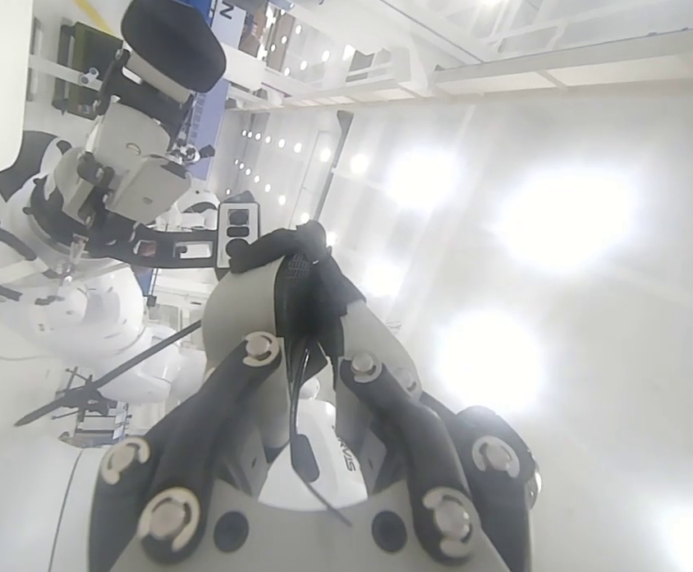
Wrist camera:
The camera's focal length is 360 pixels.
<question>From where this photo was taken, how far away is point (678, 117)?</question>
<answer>216.6 centimeters</answer>
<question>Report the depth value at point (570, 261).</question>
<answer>244.2 centimeters</answer>
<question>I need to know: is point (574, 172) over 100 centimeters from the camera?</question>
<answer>Yes</answer>
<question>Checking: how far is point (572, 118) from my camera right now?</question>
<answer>272.6 centimeters</answer>
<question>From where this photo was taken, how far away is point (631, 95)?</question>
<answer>228.7 centimeters</answer>
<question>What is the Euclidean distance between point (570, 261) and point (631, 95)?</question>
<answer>103.4 centimeters</answer>
